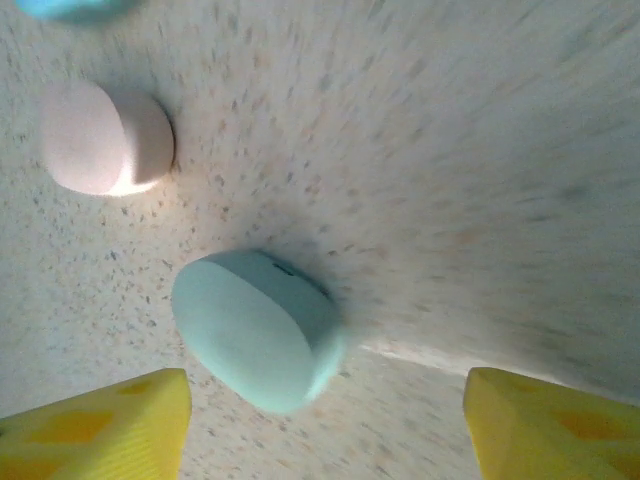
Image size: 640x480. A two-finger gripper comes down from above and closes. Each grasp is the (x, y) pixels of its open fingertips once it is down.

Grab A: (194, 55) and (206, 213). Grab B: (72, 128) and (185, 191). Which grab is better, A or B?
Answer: B

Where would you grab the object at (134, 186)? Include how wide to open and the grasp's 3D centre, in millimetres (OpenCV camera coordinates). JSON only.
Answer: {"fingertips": [[118, 56], [131, 214]], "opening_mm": 62, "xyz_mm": [-79, -42, 157]}

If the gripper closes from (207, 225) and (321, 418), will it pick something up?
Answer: Yes

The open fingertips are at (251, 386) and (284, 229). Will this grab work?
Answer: Yes

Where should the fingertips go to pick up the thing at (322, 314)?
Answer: [[257, 197], [276, 419]]

